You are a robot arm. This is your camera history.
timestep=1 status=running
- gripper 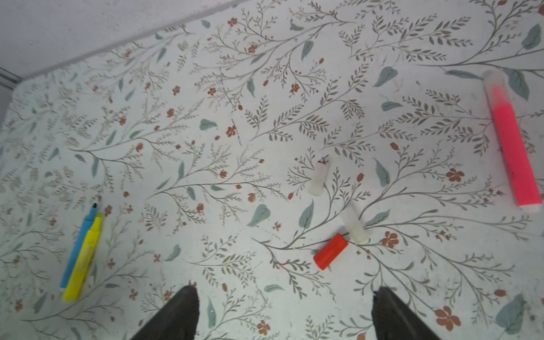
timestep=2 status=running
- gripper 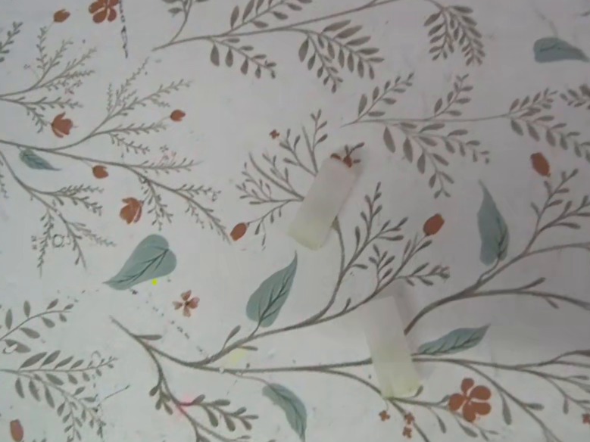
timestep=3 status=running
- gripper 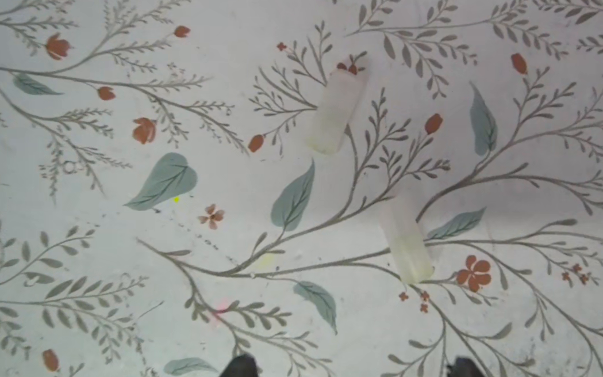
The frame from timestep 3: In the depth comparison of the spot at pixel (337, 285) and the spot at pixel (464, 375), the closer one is the spot at pixel (464, 375).
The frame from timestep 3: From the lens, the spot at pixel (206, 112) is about 188 mm away.
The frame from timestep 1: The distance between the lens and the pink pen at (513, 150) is 197 mm.
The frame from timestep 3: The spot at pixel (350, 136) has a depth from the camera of 180 mm.
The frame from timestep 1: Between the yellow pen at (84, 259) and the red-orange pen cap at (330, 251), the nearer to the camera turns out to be the red-orange pen cap.
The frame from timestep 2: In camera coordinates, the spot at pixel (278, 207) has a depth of 227 mm.
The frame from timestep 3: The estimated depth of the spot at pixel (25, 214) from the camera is 198 mm.
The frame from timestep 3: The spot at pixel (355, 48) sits 179 mm from the camera.
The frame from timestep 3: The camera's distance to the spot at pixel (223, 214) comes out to 187 mm.
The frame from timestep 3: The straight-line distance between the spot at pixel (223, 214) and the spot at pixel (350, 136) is 69 mm.
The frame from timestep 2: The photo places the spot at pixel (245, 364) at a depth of 214 mm.
